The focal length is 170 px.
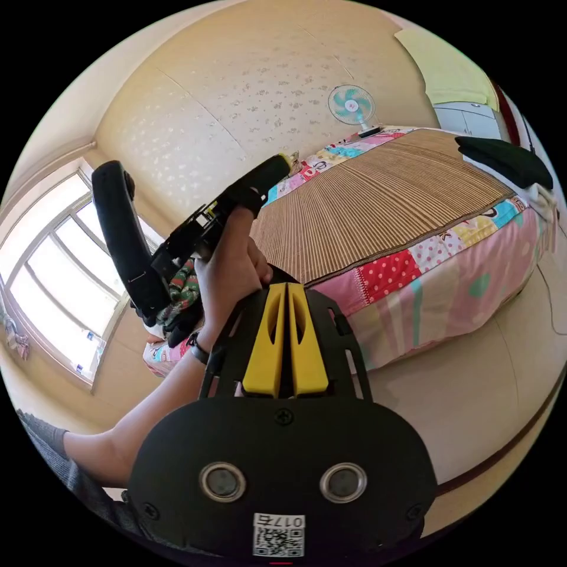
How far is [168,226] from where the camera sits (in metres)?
1.818

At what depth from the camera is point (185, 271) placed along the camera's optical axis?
0.616m

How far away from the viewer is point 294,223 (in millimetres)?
609

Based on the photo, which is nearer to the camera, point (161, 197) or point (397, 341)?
point (397, 341)

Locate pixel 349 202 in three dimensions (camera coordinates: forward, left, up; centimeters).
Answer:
(47.7, -20.9, 28.4)

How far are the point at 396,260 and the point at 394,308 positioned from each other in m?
0.089

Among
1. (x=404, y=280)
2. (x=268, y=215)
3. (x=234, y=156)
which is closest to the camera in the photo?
(x=404, y=280)

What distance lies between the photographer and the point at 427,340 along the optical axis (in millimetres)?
261

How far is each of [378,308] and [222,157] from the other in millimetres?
1932

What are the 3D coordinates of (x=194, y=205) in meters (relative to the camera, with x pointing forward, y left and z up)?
(1.720, 1.118, 1.036)

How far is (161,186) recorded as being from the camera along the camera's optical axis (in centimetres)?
148.3

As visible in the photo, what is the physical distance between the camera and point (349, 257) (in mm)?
337

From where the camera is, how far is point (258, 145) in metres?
1.250

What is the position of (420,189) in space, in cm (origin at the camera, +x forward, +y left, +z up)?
(31.9, -37.7, 28.0)

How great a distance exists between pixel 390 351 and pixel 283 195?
1.026 m

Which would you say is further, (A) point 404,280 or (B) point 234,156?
(B) point 234,156

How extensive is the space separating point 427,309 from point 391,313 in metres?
0.079

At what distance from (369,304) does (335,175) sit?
0.745 m

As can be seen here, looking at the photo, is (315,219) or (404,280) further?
(315,219)

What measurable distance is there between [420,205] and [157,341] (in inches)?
51.65

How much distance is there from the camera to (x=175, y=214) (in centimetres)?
178.4

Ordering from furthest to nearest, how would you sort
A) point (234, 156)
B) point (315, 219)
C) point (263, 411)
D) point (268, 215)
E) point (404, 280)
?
point (234, 156), point (268, 215), point (315, 219), point (404, 280), point (263, 411)

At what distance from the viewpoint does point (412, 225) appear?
0.281 m
